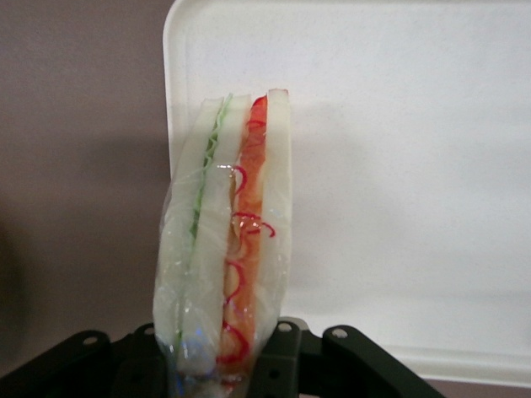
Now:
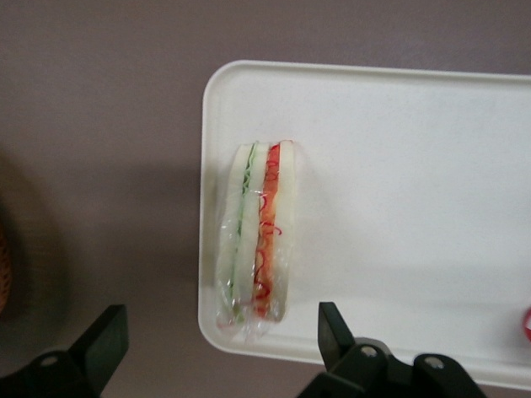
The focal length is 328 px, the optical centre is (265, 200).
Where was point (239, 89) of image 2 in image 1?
[212, 25]
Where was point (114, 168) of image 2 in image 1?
[58, 142]
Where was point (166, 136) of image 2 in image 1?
[121, 95]
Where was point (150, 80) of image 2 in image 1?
[91, 19]
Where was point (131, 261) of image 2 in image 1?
[95, 258]
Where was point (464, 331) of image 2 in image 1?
[510, 326]
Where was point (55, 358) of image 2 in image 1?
on the gripper
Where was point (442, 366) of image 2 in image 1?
on the gripper
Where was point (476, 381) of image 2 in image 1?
[525, 384]
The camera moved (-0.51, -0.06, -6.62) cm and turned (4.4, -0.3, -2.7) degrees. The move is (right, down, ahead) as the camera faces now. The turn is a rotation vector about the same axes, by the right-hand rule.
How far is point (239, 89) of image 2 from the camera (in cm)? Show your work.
Match in image 1: (212, 25)
Lens distortion: small
Corrected for the turn = (212, 25) rotated by (-4.4, 0.3, 2.7) degrees = (223, 54)
Shift in y = 54 − 89 = -35 px
Pixels from centre = 54 − 200 = -146 px
Depth = (focal length × move down − pixels from centre × move ahead) / shift = (328 × (-0.06) − (-146) × (-6.62)) / (-35) = (-19.68 − 966.52) / (-35) = -986.2 / (-35) = 28.2 cm
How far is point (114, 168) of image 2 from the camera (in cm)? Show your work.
Match in image 1: (58, 142)
Lens distortion: small
Corrected for the turn = (58, 142) rotated by (-4.4, 0.3, 2.7) degrees = (65, 158)
Shift in x = 65 − 114 = -49 px
Pixels from centre = 65 − 265 = -200 px
Depth = (focal length × move right − pixels from centre × move ahead) / shift = (328 × (-0.51) − (-200) × (-6.62)) / (-49) = (-167.28 − 1324) / (-49) = -1491.28 / (-49) = 30.4 cm
